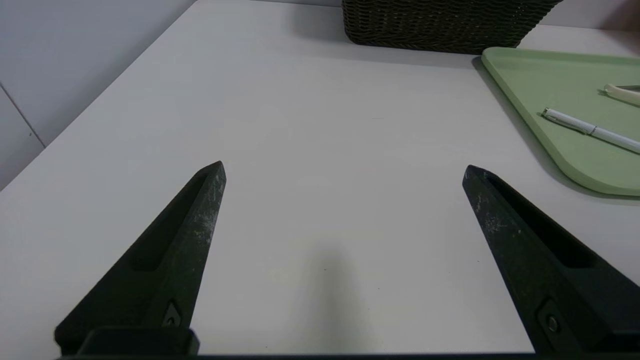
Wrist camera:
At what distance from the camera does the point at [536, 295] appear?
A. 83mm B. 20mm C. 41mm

A.

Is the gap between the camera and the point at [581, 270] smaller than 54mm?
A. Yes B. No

B.

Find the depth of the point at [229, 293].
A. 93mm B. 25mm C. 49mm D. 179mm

D.

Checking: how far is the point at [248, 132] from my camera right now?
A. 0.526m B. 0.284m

B.

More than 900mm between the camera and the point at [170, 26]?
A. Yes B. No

B.

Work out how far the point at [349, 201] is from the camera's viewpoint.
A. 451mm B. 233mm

B.

